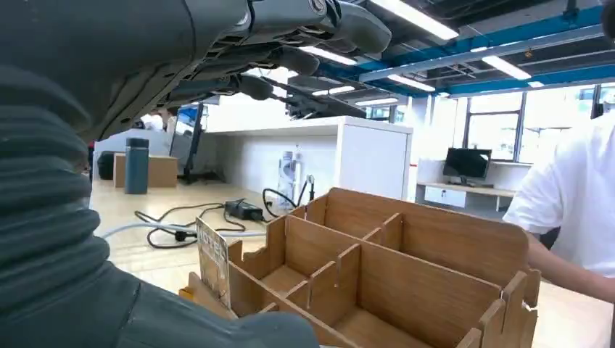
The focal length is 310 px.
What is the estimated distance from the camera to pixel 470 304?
183mm

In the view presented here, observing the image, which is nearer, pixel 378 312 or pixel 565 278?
pixel 378 312

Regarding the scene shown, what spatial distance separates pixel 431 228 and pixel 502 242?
5.2 cm

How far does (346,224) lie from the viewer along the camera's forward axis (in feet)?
1.050

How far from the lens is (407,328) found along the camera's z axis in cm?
21.5

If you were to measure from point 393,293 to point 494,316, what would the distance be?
78mm

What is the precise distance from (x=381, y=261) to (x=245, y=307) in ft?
0.335

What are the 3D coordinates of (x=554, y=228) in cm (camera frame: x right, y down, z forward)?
(53.7, 10.8, 69.3)

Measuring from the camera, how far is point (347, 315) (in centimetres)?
23.2

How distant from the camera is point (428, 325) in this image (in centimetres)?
20.4

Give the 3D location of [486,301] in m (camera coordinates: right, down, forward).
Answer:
(0.097, 0.069, 0.176)

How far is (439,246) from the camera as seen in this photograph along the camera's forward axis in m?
0.248

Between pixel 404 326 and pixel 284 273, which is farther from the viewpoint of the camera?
pixel 284 273

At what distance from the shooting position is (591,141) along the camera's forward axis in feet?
2.108

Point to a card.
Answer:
(212, 258)

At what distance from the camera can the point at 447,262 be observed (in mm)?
243

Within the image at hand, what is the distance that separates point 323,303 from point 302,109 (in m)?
0.588
